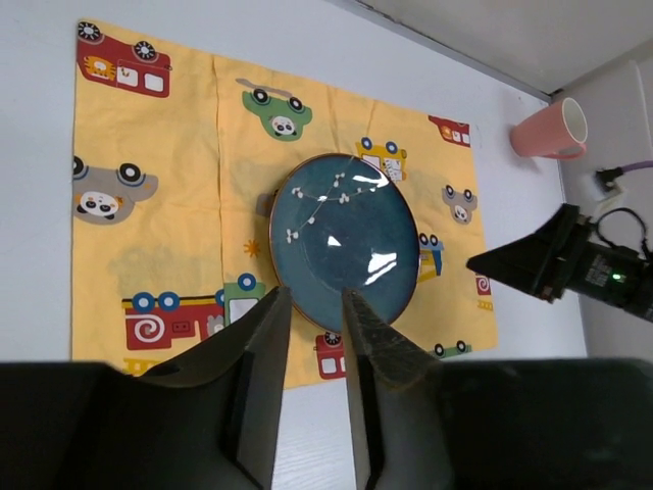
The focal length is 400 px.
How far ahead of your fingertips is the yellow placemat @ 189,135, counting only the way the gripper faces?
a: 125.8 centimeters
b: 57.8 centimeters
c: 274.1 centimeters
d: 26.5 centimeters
d
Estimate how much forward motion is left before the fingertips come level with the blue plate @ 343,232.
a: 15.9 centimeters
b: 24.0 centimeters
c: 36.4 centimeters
b
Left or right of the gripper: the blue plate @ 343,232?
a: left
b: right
b
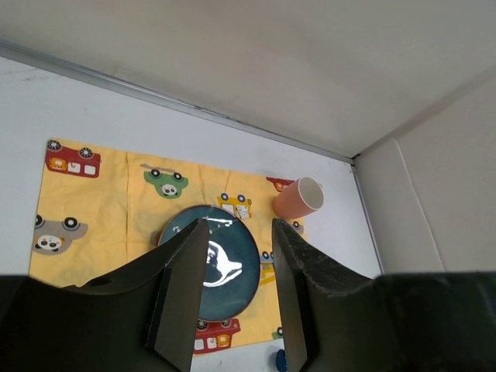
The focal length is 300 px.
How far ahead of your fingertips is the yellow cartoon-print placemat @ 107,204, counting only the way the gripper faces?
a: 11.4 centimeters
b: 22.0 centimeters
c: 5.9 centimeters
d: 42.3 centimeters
b
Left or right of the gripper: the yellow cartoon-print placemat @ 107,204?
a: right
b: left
b
